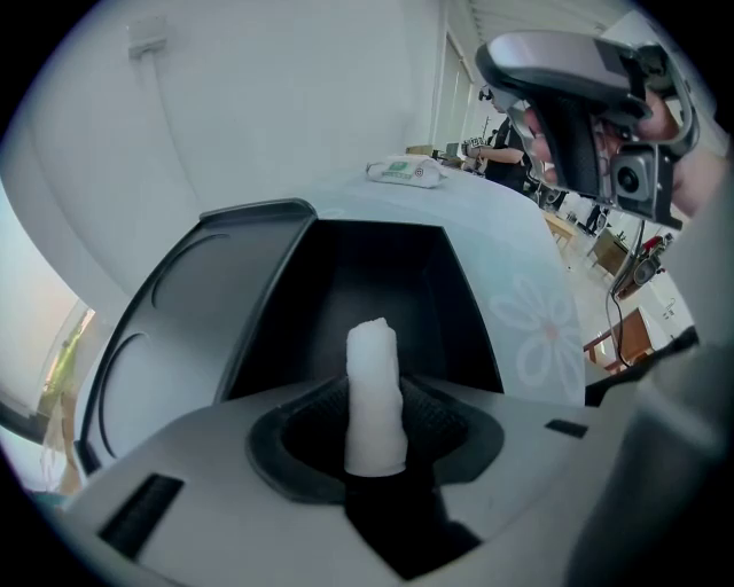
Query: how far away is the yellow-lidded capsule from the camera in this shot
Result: No yellow-lidded capsule in view, so I can't say.
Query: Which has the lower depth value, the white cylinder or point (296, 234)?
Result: Comparing how far the white cylinder and point (296, 234) are from the camera, the nearer is the white cylinder.
